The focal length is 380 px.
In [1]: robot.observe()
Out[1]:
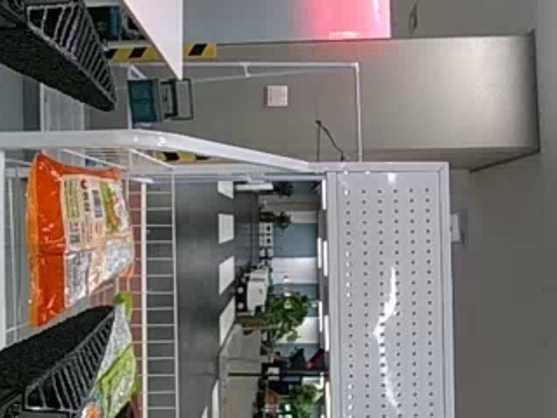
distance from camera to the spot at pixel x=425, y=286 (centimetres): 60
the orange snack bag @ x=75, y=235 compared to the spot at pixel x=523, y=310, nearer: orange snack bag @ x=75, y=235
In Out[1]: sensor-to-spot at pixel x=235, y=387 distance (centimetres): 676
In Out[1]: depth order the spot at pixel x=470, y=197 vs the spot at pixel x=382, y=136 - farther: spot at pixel x=470, y=197
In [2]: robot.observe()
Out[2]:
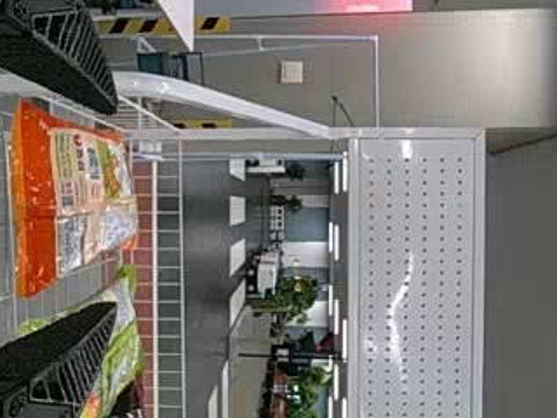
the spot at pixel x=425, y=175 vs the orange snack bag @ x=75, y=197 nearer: orange snack bag @ x=75, y=197
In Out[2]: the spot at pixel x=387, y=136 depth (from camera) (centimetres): 54
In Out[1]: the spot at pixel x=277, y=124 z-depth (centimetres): 224
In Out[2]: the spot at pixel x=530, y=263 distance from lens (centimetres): 241
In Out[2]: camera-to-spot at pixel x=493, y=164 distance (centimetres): 284
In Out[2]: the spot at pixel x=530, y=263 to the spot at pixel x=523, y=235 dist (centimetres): 19
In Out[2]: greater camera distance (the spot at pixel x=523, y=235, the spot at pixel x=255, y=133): spot at pixel x=523, y=235
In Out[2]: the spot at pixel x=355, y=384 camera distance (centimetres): 55
